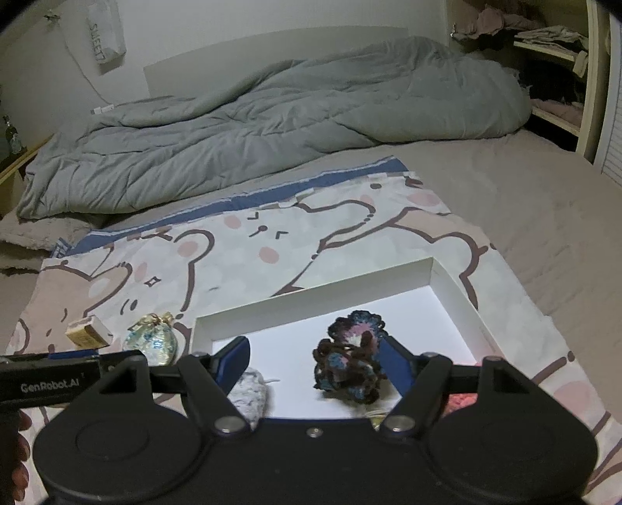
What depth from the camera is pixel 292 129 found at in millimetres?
718

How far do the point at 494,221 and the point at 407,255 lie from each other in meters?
0.225

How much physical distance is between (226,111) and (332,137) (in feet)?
1.351

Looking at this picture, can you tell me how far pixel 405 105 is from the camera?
746mm

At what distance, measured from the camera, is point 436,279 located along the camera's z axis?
0.357 m

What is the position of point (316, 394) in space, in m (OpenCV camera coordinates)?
(-0.001, 0.135, 0.292)

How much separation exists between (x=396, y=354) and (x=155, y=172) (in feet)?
2.593

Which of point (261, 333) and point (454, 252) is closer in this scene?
point (261, 333)

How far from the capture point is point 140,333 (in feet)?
1.138

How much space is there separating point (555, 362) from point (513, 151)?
2.357 feet

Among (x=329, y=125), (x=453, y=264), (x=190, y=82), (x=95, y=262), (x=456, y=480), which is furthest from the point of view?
(x=190, y=82)

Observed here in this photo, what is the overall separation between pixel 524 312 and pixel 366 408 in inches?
9.31

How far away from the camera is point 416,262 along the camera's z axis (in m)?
0.352

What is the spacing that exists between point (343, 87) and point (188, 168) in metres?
0.579

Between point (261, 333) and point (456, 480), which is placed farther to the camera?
point (261, 333)

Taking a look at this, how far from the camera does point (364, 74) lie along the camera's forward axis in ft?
2.778

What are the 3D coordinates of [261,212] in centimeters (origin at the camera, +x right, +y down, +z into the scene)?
(-11.2, -11.5, 56.3)

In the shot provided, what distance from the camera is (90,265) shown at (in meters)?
0.518

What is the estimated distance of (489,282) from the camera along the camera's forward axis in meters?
0.349

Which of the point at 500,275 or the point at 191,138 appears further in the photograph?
the point at 191,138

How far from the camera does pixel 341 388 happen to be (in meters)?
0.251

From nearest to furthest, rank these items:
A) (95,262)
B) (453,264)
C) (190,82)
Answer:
(453,264)
(95,262)
(190,82)

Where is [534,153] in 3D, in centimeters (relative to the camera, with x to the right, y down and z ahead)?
(67.8, -36.3, 66.0)
